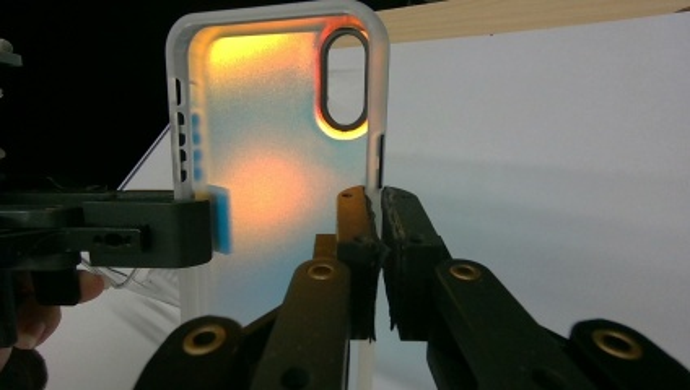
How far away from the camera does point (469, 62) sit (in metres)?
0.32

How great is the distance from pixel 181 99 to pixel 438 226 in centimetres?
18.2

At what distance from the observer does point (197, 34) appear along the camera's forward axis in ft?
0.39

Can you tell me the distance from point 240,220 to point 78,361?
316 millimetres

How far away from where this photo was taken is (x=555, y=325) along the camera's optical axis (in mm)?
187

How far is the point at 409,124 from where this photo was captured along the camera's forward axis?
0.31 metres

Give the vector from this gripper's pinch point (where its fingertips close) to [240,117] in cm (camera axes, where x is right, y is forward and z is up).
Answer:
(-4.6, 1.4, 3.4)

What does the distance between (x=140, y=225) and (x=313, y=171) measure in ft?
0.20

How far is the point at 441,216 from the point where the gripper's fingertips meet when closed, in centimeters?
15.0

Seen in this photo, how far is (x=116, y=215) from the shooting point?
0.391ft

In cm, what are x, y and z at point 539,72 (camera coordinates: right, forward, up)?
(15.5, 28.0, 9.7)

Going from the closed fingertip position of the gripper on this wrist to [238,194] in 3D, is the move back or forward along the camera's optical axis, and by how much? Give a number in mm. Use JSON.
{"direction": "forward", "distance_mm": 23}

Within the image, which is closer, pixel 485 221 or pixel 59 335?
pixel 485 221

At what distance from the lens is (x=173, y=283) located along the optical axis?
12.84 inches

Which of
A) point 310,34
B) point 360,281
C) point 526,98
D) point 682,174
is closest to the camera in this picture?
point 360,281

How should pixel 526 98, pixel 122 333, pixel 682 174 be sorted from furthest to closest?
pixel 122 333 > pixel 526 98 > pixel 682 174

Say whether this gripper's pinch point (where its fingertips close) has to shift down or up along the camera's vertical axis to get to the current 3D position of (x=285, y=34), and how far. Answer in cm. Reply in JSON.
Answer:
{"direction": "up", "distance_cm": 6.0}

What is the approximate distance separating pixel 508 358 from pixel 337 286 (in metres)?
0.03

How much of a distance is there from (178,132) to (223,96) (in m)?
0.02

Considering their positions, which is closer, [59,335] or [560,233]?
[560,233]

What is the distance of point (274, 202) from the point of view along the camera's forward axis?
13.4cm

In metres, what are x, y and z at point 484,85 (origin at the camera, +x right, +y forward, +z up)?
(0.118, 0.297, 0.092)

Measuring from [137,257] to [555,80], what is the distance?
29.7 centimetres

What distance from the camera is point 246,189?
13.4cm

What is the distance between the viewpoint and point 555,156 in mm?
237

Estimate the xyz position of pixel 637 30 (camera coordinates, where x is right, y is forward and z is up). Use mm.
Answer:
(218, 261, 122)

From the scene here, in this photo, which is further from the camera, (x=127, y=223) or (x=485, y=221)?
(x=485, y=221)
